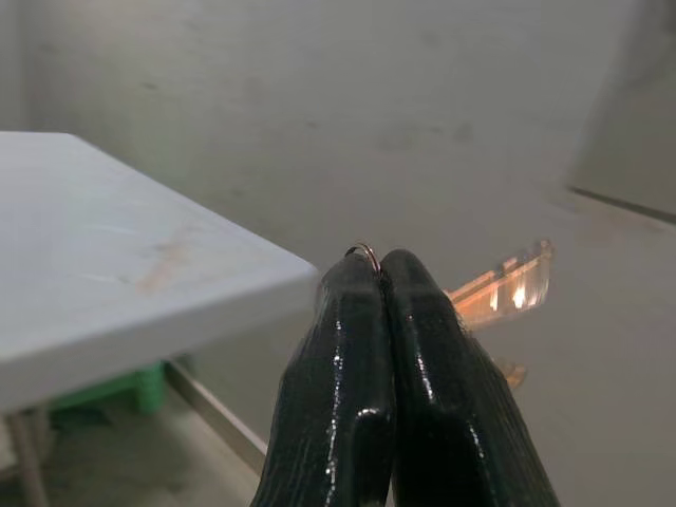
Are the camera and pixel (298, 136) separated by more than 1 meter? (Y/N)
N
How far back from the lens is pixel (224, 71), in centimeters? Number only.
90.5
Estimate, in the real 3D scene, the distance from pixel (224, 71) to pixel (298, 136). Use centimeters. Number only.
25.1
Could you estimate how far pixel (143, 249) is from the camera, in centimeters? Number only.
45.6
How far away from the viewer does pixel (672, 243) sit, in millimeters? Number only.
453
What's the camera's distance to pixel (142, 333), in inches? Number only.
14.0
